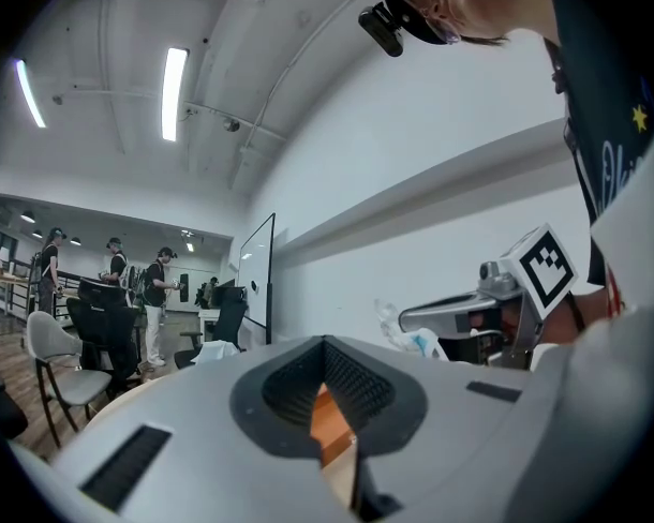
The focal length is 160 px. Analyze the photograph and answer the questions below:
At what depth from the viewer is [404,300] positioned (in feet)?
2.191

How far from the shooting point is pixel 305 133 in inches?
55.46

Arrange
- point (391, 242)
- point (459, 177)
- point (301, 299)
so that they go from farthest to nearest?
point (301, 299), point (391, 242), point (459, 177)

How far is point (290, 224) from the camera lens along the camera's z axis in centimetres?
128.0

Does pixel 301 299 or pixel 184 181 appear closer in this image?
pixel 301 299

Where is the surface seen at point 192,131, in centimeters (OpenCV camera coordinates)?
(-184.7, -180.8, 143.2)

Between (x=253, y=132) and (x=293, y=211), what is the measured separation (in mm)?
1407

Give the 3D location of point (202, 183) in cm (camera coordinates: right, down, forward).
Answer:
(-234.3, -146.5, 238.1)

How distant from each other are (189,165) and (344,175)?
117.63 inches

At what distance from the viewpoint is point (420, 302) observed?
61.0 centimetres

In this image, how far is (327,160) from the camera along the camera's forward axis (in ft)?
3.298

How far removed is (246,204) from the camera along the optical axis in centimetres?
295.3

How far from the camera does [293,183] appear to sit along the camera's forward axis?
137.6 cm

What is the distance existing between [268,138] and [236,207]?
155.0 centimetres

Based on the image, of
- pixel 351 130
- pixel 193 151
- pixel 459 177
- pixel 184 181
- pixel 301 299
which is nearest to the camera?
pixel 459 177

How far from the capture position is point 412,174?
534mm

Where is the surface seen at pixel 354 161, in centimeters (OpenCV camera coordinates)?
(15.4, -55.1, 79.6)

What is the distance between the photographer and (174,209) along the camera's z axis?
2.033 meters

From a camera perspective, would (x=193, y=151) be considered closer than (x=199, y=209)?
Yes

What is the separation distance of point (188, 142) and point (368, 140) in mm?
2686

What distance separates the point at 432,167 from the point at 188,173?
366.6 centimetres

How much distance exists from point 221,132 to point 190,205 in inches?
54.40

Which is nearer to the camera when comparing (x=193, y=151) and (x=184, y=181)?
(x=193, y=151)
